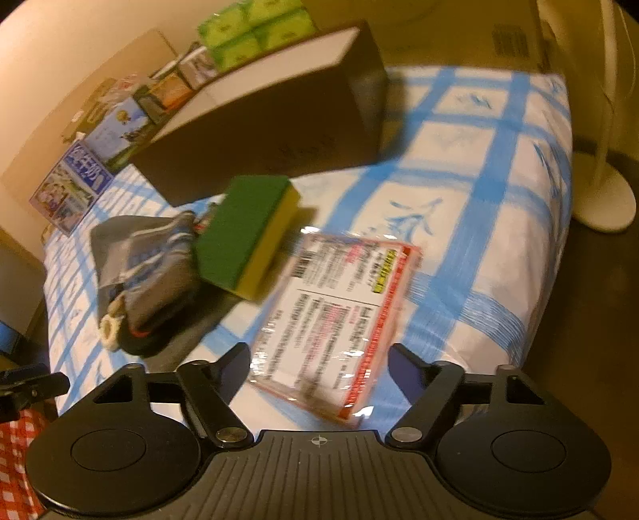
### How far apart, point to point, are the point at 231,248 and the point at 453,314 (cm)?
around 18.2 centimeters

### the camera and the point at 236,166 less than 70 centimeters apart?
yes

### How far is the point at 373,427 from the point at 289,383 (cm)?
around 6.9 centimeters

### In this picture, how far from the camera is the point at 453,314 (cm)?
around 18.1 centimeters

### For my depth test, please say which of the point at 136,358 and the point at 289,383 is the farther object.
the point at 136,358

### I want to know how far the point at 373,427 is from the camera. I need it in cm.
around 16.3 centimeters

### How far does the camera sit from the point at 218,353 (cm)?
around 24.4 centimeters

